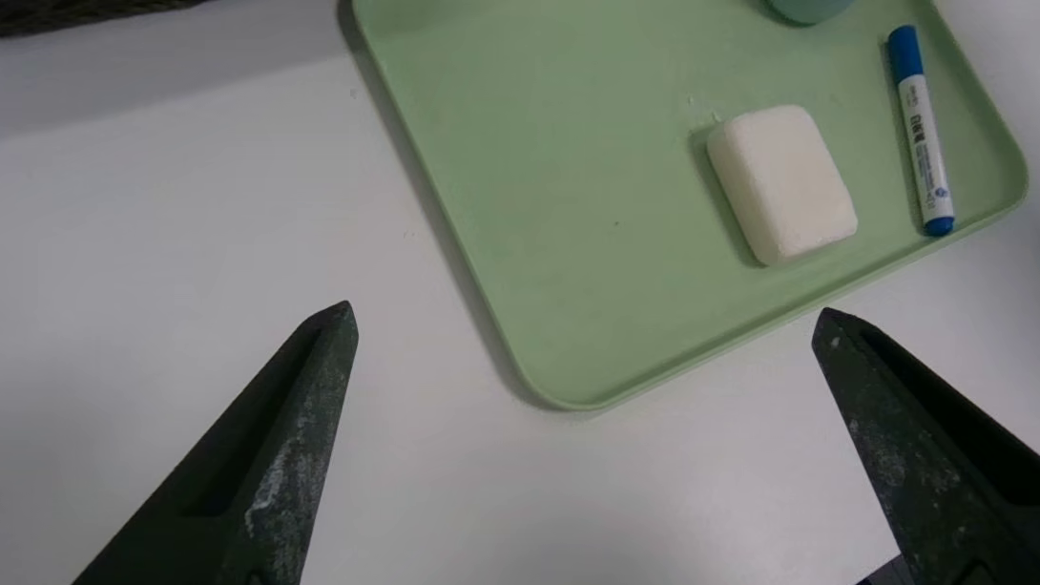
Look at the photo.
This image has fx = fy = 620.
Would the blue cap seen at 904,39 mostly fit inside a crop of the image's right half?
Yes.
After the wrist spins the camera 360 degrees about its viewing axis, where does the white soap bar appear, right or left?
Right.
Would the white soap bar be left of centre in a horizontally flipped copy of this image?
Yes.
Cropping in from just one edge, from which edge, top or bottom, would the blue cap seen at 904,39 survive longer than the white soap bar?
Bottom.
